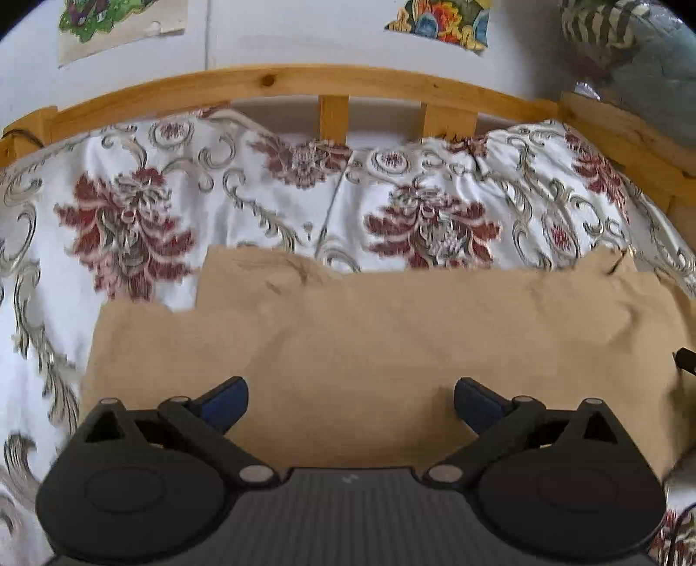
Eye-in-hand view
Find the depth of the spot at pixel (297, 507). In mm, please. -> 49 mm
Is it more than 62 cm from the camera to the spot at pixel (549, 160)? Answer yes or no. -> no
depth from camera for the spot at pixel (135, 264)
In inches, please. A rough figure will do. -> 9 in
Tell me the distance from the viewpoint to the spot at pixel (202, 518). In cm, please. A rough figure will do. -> 4 cm
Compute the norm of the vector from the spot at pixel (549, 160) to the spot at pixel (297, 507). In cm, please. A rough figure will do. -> 58 cm
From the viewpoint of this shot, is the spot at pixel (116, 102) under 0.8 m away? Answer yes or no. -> yes
